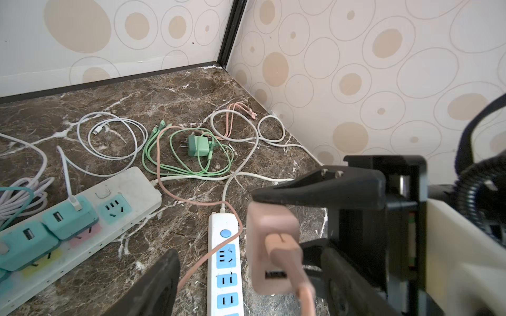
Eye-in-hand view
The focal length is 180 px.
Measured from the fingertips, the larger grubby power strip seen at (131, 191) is 28 centimetres away.
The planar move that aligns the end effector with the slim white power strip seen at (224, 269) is 4 centimetres to the left and 19 centimetres down.
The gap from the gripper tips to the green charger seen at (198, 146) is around 33 centimetres.
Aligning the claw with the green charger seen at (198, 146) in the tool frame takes 11 centimetres to the left and 7 centimetres down.
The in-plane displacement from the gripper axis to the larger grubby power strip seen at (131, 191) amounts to 19 centimetres to the left and 9 centimetres down.
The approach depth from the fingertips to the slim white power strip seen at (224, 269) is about 12 centimetres.
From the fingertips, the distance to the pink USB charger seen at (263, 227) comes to 2 centimetres.
